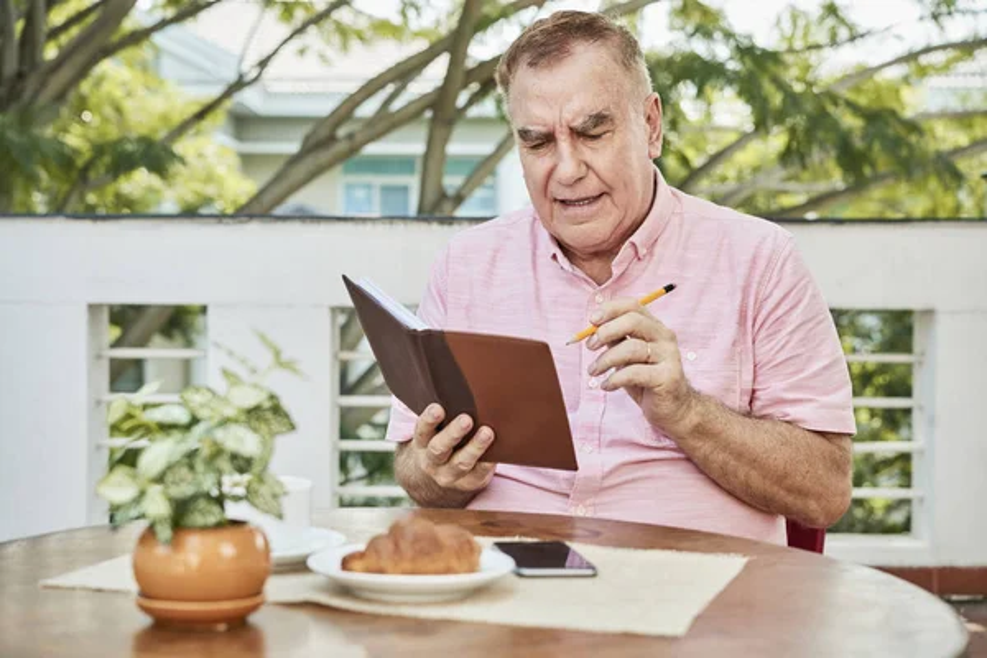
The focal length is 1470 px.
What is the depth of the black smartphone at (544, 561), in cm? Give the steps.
Edges: (492, 544), (597, 574)
Actual span parallel to the image plane ~ 11.8 cm
Apparent span = sqrt((597 - 492)**2 + (574 - 544)**2) = 109 px
Depth = focal length * actual span / apparent span = 1470 * 11.8 / 109 = 159.1 cm
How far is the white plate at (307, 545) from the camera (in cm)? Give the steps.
Edges: (270, 553), (347, 540)
Actual span parallel to the image plane ~ 8.5 cm
Apparent span = sqrt((347 - 270)**2 + (553 - 540)**2) = 78 px
Depth = focal length * actual span / apparent span = 1470 * 8.5 / 78 = 160.2 cm
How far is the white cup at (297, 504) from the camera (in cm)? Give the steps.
Edges: (294, 475), (294, 526)
Actual span parallel to the image plane ~ 5.4 cm
Apparent span = 526 - 475 = 51 px
Depth = focal length * actual span / apparent span = 1470 * 5.4 / 51 = 155.6 cm
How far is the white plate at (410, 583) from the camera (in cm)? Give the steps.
Edges: (307, 566), (512, 573)
Actual span parallel to the image plane ~ 19.7 cm
Apparent span = sqrt((512 - 307)**2 + (573 - 566)**2) = 205 px
Depth = focal length * actual span / apparent span = 1470 * 19.7 / 205 = 141.3 cm
